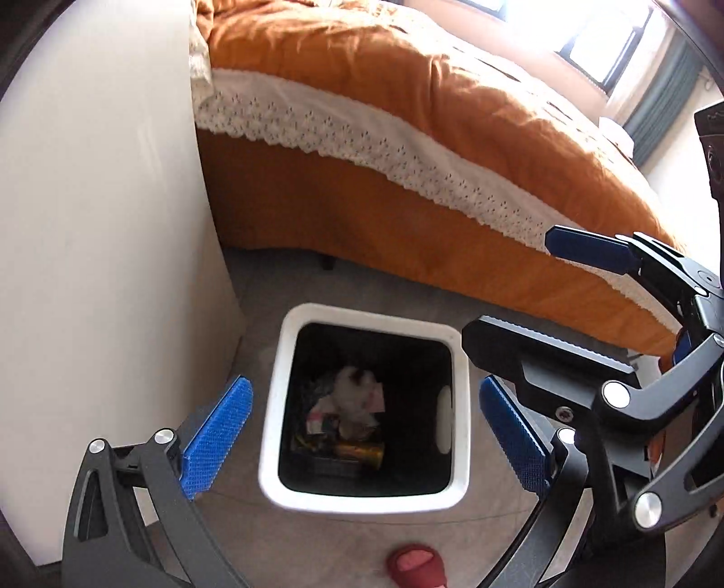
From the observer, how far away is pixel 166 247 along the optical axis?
18.0 centimetres

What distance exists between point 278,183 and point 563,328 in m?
0.90

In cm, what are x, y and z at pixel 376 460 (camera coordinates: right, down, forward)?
(2.7, 26.8, 42.7)

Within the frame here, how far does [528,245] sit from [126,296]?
503 millimetres

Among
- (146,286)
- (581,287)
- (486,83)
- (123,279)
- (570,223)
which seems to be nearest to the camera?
(123,279)

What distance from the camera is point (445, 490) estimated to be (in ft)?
0.75

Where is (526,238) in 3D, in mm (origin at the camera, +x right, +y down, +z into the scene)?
(262, -103, 377)

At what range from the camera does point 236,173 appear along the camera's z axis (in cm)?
35.3

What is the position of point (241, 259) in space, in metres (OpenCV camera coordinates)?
(-0.290, -0.110, 0.635)

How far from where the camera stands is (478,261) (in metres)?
0.47

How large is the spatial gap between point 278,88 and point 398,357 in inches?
14.54

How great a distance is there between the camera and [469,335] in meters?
0.08

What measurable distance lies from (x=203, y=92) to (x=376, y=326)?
1.144 feet

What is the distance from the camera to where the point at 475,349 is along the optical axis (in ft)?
0.26

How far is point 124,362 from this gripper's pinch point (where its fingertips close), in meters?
0.17

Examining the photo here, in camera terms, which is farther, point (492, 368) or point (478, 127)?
point (478, 127)

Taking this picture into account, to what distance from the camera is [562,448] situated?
0.185 feet

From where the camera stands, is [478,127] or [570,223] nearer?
[478,127]

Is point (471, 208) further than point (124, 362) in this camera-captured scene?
Yes

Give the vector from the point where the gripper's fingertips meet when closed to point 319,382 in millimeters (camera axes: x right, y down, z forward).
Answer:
(-65, 91, 301)

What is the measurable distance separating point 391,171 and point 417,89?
0.12 m

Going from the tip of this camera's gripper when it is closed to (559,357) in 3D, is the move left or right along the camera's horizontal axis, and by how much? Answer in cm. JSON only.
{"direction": "right", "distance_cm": 5.2}

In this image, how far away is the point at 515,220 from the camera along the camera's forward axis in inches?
13.97

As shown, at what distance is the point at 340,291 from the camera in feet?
2.16

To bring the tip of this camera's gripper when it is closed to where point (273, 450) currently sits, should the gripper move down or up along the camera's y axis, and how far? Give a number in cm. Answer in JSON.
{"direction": "down", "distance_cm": 9.6}

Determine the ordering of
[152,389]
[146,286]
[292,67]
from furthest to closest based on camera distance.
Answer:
[292,67] > [152,389] > [146,286]

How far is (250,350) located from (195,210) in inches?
15.33
